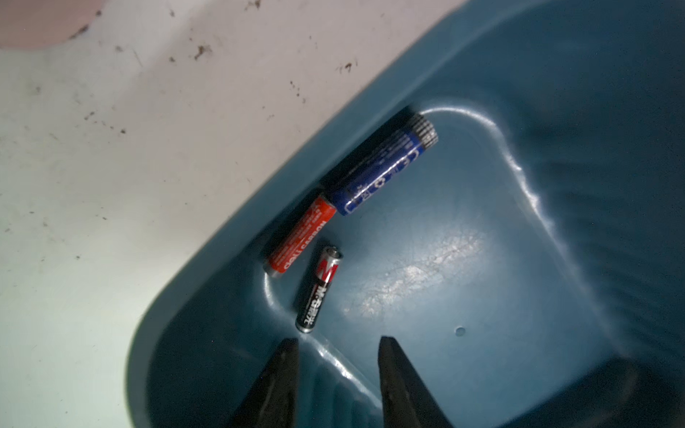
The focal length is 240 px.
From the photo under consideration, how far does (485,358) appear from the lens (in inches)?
5.66

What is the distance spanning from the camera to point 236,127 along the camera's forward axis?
4.09 inches

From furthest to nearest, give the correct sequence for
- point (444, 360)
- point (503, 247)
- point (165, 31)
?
point (444, 360)
point (503, 247)
point (165, 31)

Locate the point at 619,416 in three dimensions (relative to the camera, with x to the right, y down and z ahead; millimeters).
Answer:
(169, 116, 149)

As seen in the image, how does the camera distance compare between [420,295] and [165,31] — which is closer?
[165,31]

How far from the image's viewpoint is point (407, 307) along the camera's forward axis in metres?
0.131

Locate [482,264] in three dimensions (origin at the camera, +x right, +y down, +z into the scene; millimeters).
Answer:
(71, 24, 124)

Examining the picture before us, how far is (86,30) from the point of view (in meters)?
0.091

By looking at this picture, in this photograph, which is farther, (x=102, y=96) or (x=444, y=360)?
(x=444, y=360)

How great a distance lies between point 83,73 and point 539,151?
0.609 feet

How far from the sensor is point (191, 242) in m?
0.118

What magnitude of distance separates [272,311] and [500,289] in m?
0.120

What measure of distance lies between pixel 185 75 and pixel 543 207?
164 millimetres

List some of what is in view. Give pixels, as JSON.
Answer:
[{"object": "pink pen cup", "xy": [42, 19]}]

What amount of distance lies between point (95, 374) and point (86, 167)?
113 millimetres

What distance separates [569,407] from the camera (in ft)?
0.516

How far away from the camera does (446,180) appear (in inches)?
4.32

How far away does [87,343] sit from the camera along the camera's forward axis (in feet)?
0.435
